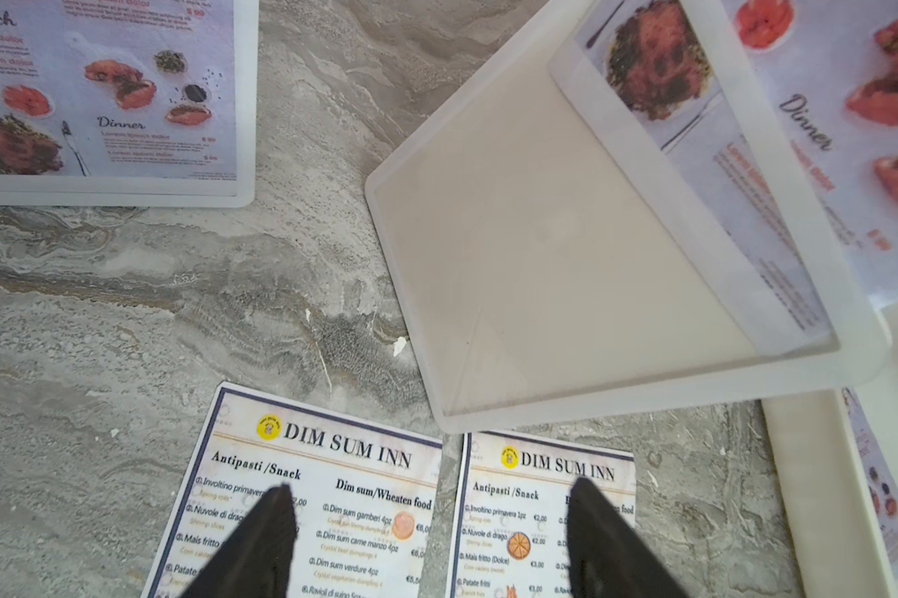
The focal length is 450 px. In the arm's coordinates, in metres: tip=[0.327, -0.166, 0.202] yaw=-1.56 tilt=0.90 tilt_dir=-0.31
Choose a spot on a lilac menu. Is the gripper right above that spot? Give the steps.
Lilac menu: pixel (23, 24)
Where the gripper would land: (309, 455)
Gap right in the image ≈ -0.133 m
Gap up in the image ≈ 0.148 m
Image right, in the arm's axes = (cos(yaw), sin(yaw)) = (cos(-1.56), sin(-1.56)) = (0.011, -1.000)
Image up, in the arm's axes = (-sin(yaw), cos(yaw)) = (1.000, 0.011)
Move = gap right × image right + gap up × image up = -0.133 × (0.011, -1.000) + 0.148 × (1.000, 0.011) = (0.147, 0.135) m
Goal = tip + move = (0.327, -0.166) + (0.147, 0.135) = (0.474, -0.031) m
Length of the move = √(0.147² + 0.135²) = 0.200 m
Lined up (within 0.02 m)? 0.200 ≥ 0.02, so no
